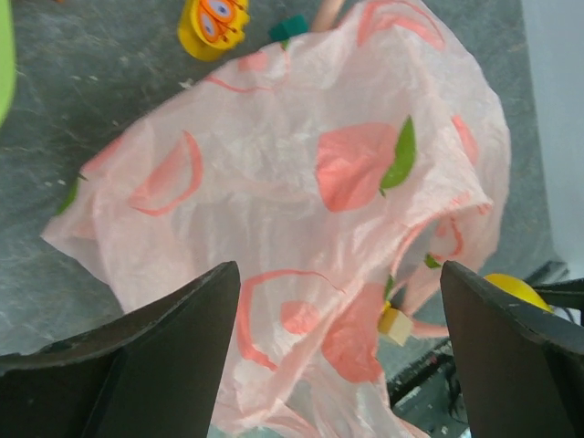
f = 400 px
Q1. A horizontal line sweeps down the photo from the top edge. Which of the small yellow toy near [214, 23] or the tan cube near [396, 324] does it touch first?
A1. the small yellow toy

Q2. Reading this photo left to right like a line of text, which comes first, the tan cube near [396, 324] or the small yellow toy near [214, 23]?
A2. the small yellow toy

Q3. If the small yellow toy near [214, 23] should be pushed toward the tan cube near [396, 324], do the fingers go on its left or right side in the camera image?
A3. left

